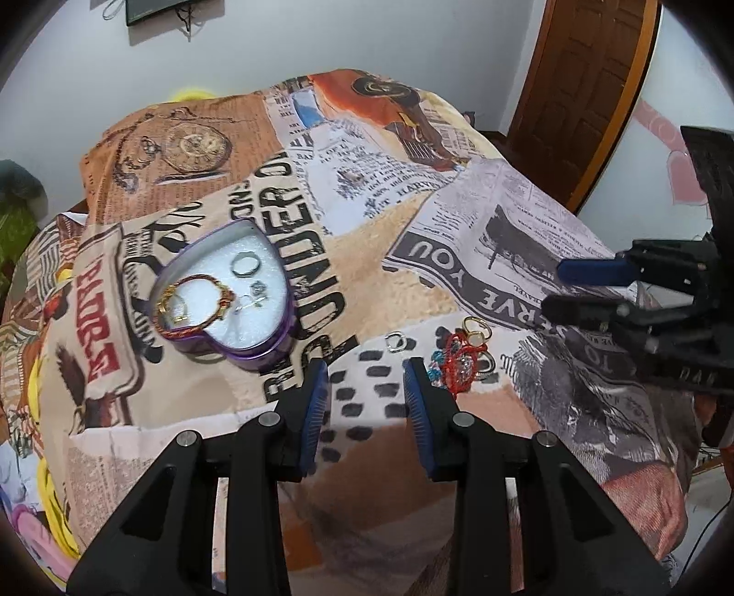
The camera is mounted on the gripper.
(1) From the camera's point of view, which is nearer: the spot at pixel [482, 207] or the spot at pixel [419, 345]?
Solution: spot at pixel [419, 345]
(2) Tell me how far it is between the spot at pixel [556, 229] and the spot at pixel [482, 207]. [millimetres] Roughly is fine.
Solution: 109
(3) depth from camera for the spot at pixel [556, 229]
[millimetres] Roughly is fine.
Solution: 255
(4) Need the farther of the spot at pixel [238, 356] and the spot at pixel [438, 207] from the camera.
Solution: spot at pixel [438, 207]
